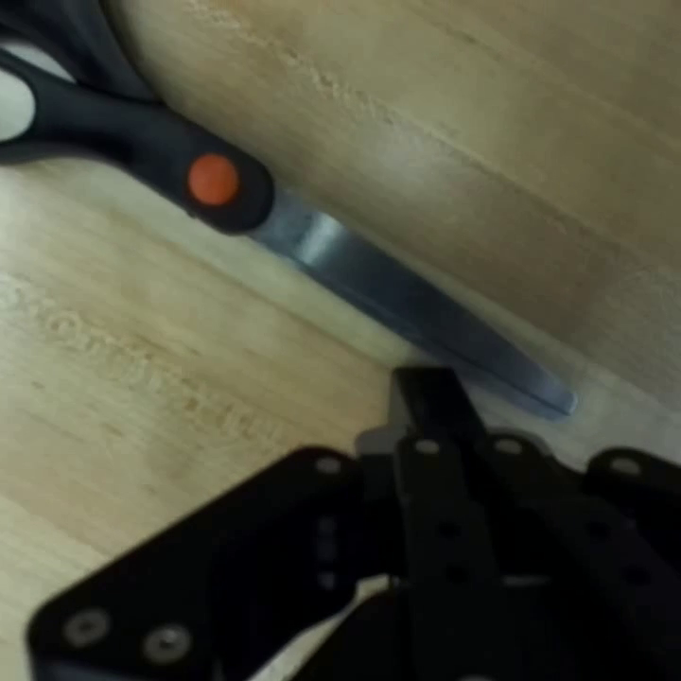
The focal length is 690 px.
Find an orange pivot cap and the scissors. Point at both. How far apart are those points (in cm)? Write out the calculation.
Orange pivot cap: pixel (212, 171), depth ≈ 15.3 cm
Scissors: pixel (102, 119), depth ≈ 15.5 cm
Gap in the image plane ≈ 2.8 cm
Depth gap = 15.5 − 15.3 = 0.2 cm
Total distance = √(gap in the image plane² + depth gap²) = √(2.8² + 0.2²) = 2.8 cm
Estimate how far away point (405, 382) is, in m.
0.16
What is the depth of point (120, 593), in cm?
8.8
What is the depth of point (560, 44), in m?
0.16
